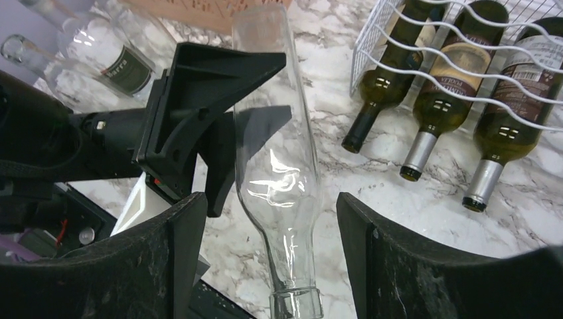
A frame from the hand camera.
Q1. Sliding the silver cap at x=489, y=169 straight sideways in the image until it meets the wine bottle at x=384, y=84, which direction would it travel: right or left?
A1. Left

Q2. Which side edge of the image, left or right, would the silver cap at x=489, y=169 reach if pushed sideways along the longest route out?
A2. Left

